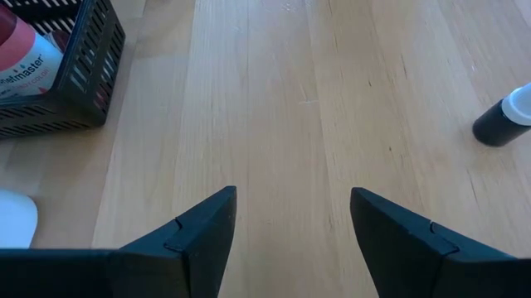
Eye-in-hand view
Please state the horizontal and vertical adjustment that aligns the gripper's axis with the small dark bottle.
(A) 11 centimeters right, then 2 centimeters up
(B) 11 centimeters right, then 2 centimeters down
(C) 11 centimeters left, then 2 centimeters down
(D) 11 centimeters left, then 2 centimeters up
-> A
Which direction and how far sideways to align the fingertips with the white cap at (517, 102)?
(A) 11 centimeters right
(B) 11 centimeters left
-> A
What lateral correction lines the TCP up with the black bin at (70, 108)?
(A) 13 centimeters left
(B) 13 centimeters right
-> A
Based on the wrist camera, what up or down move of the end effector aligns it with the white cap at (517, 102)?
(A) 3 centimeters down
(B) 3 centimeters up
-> B
